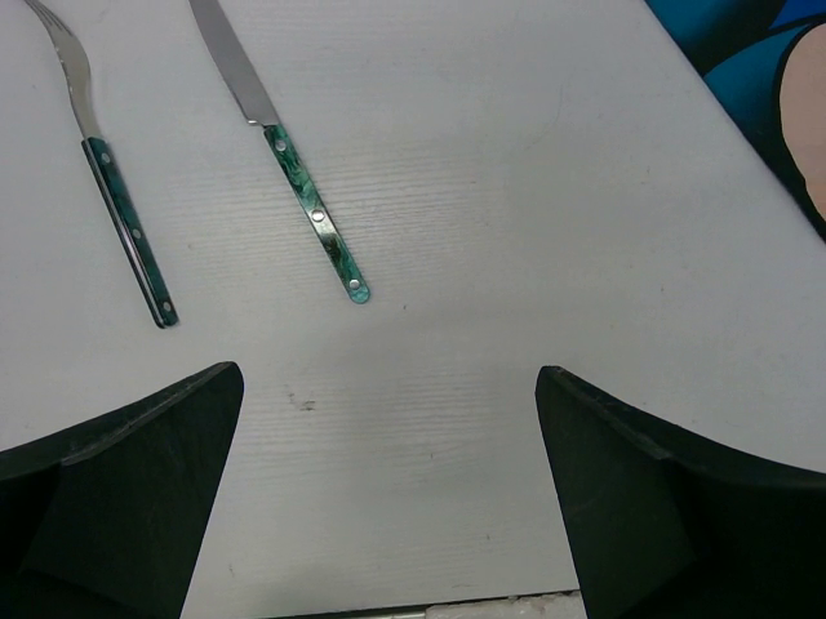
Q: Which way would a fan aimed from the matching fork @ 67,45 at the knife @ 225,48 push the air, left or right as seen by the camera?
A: right
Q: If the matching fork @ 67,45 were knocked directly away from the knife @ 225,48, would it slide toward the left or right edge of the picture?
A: left
